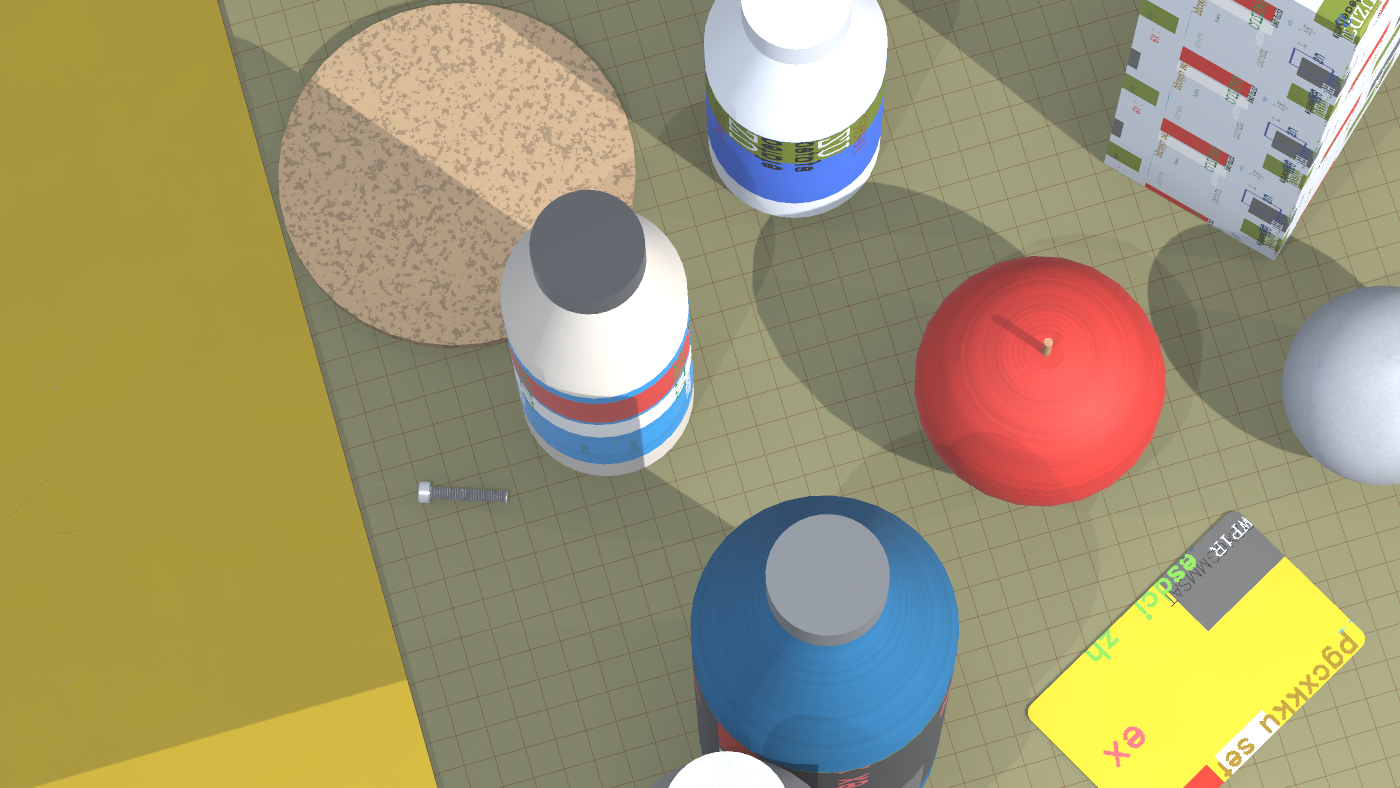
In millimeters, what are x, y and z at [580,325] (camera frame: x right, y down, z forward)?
(-31, -18, 1202)

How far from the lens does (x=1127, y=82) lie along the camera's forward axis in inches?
50.02

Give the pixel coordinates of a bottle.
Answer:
(599,334)

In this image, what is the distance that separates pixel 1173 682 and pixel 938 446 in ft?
0.321

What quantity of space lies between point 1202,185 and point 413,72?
234mm

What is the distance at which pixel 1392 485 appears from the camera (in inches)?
52.02

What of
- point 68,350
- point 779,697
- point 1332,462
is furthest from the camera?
point 68,350

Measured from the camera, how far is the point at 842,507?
1.165 m

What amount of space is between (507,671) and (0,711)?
2.366ft

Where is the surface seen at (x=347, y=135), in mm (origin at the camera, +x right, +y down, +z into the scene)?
(-104, -76, 1348)

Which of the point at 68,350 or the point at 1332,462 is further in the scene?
the point at 68,350

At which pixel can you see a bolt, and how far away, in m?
(459, 494), 1.320 m

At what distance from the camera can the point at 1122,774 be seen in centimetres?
130.1

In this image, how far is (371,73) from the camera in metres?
1.353

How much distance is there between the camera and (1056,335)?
126.6cm

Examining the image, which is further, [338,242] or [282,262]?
[282,262]

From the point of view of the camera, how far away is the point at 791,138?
1.270m

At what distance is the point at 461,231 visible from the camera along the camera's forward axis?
134.0cm

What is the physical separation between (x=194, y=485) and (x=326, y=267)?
686 millimetres
